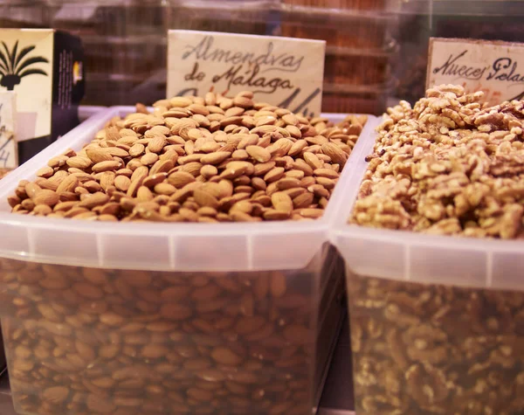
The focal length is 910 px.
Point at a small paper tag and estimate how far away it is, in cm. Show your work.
Location: (247, 68)
Opposite edges: (168, 58), (322, 77)
Span in pixels = sqrt((322 - 168)^2 + (77 - 58)^2) = 155 px
Physical span: about 13.5 cm
Depth = focal length * physical span / span in pixels = 910 * 13.5 / 155 = 79.3 cm
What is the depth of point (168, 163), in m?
0.65
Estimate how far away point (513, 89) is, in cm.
74.9
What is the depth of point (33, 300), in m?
0.59
